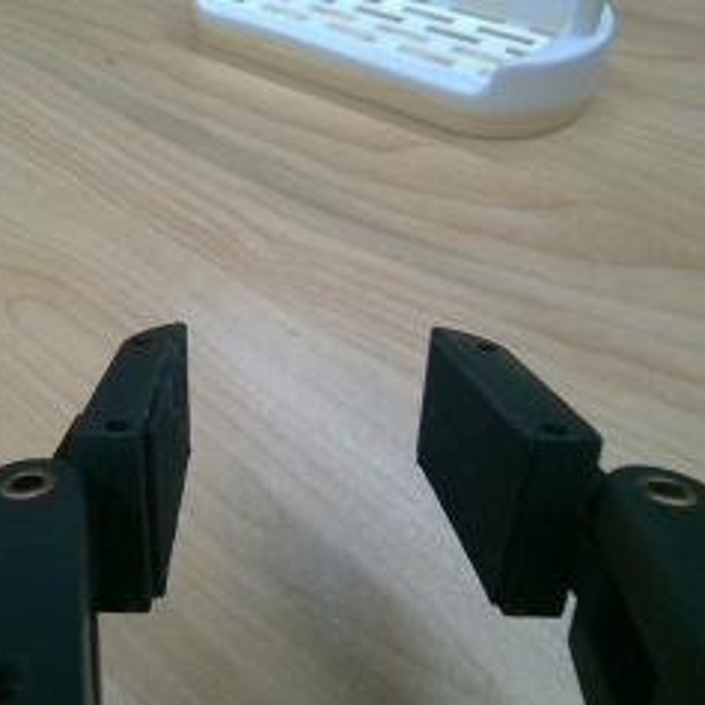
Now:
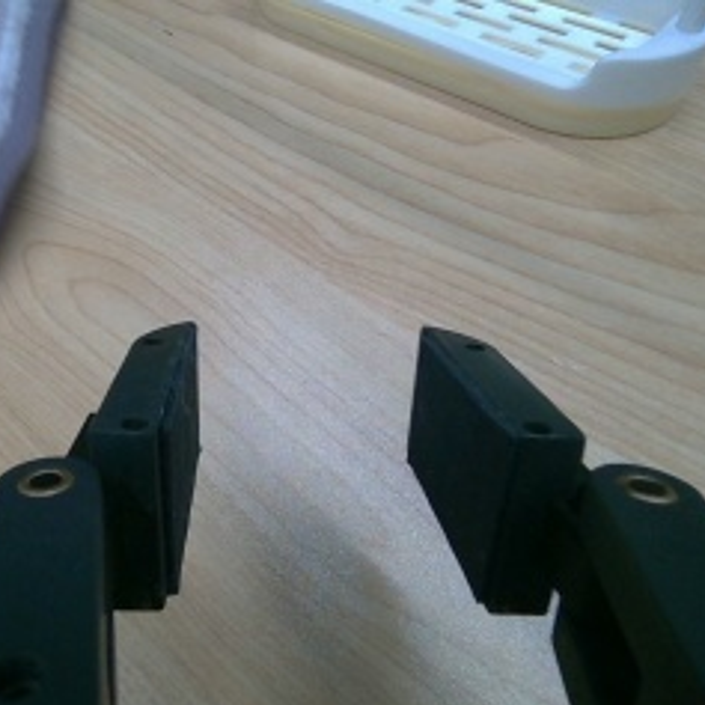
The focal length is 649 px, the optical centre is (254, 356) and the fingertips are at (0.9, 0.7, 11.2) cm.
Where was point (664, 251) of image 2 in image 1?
[563, 242]
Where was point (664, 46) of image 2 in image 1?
[561, 49]
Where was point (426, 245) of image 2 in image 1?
[340, 248]
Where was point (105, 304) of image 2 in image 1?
[39, 320]
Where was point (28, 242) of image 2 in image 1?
out of view
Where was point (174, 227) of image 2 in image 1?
[105, 244]
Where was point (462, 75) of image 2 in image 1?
[381, 86]
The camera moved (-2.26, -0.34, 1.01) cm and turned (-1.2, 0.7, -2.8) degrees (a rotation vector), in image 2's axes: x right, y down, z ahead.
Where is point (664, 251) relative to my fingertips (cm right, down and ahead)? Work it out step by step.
Match in image 1: (563, 242)
Lens distortion: small
Corrected for the turn = (563, 242) rotated by (1.2, -0.7, 2.8) degrees = (560, 244)
Disparity in x = 560 - 664 = -104 px
Pixels from centre = 560 - 254 = 306 px
Depth = (focal length · move right - pixels from centre · move ahead) / disparity = (649 · (-2.26) - 306 · 1.01) / (-104) = (-1466.74 - 309.06) / (-104) = -1775.8 / (-104) = 17.1 cm
Right of the camera = (x - centre x) · depth / focal length = (664 - 254) · 17.1 / 649 = 10.8 cm
Down from the camera = (y - centre y) · depth / focal length = (251 - 356) · 17.1 / 649 = -2.8 cm
Offset = (right, down, depth) - fingertips = (10.8, -2.8, 17.1) - (0.9, 0.7, 11.2) = (9.9, -3.5, 5.9) cm
Would closing now pinch that exact spot? no
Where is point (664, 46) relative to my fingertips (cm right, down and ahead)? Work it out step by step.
Match in image 1: (561, 49)
Lens distortion: small
Corrected for the turn = (561, 49) rotated by (1.2, -0.7, 2.8) degrees = (569, 49)
Disparity in x = 569 - 664 = -95 px
Pixels from centre = 569 - 254 = 315 px
Depth = (focal length · move right - pixels from centre · move ahead) / disparity = (649 · (-2.26) - 315 · 1.01) / (-95) = (-1466.74 - 318.15) / (-95) = -1784.89 / (-95) = 18.8 cm
Right of the camera ≈ 12.0 cm
Down from the camera ≈ -9.1 cm
Offset = (right, down, depth) - fingertips = (12.0, -9.1, 18.8) - (0.9, 0.7, 11.2) = (11.1, -9.8, 7.6) cm
Would closing now pinch that exact spot? no
